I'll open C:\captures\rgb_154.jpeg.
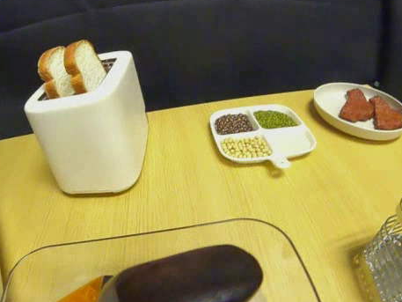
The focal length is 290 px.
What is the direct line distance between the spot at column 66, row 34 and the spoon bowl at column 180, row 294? 60.3 centimetres
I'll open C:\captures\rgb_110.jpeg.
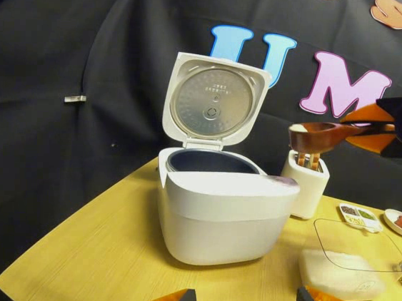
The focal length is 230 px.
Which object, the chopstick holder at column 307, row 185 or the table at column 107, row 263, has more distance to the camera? the chopstick holder
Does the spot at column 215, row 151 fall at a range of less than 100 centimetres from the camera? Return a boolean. true
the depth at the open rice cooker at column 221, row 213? 30.7 centimetres
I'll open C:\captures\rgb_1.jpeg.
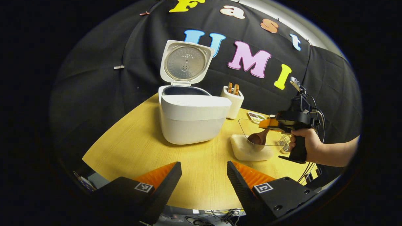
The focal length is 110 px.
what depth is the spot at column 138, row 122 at 40.7 centimetres
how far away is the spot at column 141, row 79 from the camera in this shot 71.8 centimetres
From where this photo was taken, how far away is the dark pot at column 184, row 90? 48.9 centimetres
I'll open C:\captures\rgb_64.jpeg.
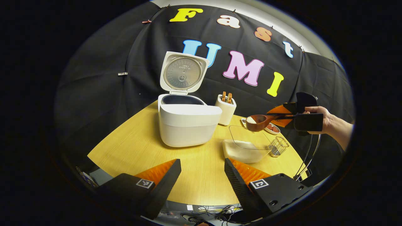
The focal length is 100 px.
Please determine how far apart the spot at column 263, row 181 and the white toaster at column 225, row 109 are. 52.9 centimetres
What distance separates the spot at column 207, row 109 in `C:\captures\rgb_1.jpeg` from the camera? 28.5 centimetres
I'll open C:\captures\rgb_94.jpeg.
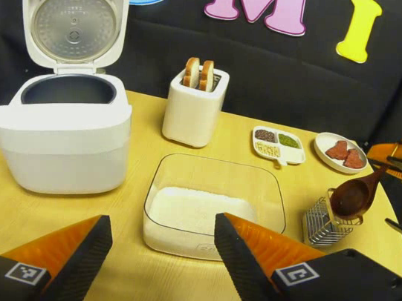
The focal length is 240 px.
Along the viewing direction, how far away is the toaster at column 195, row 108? 51.1 centimetres
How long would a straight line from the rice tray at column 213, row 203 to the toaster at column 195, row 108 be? 23.2 centimetres
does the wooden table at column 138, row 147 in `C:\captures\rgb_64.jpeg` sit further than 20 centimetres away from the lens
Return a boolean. true
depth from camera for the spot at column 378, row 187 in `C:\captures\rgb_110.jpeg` 72.8 centimetres
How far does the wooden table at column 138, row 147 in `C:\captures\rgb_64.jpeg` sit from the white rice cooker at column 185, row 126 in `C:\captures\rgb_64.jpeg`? 21.8 centimetres
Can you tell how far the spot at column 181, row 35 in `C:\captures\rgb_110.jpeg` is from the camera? 80.2 centimetres
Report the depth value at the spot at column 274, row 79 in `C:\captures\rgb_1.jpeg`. 71.7 centimetres
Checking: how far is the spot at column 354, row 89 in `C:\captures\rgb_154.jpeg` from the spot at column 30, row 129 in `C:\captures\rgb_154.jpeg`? 74.9 centimetres
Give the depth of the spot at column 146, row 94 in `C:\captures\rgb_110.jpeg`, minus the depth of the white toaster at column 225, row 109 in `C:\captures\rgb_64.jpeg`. 27.9 centimetres
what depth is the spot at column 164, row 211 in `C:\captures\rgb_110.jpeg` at 34.4 centimetres
